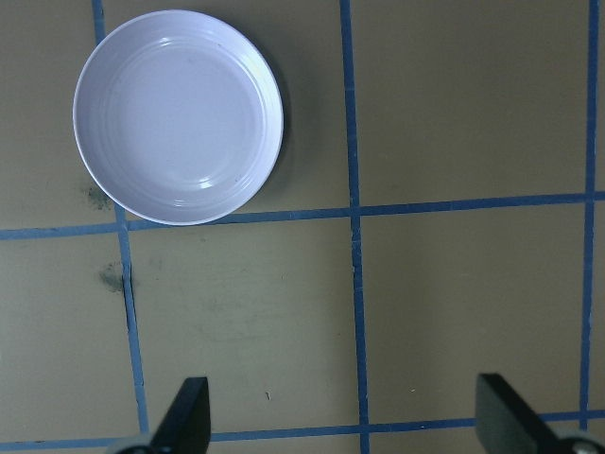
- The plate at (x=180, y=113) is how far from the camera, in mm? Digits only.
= 433
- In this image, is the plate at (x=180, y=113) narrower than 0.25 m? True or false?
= true
